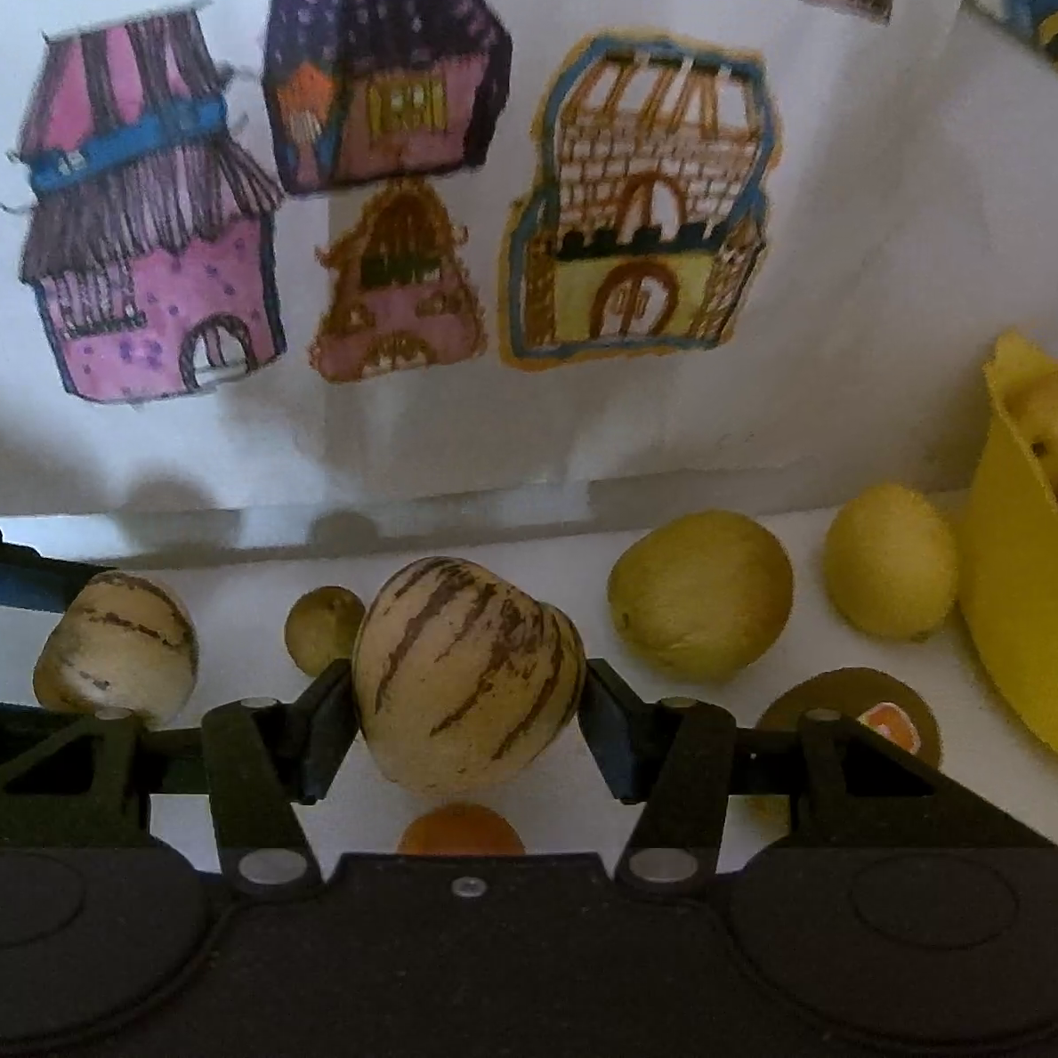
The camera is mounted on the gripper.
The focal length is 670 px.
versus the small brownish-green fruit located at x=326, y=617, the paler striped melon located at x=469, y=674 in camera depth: closer
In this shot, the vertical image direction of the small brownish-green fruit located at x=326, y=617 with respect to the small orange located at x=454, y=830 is up.
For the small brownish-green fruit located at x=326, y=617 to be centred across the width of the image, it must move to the right.
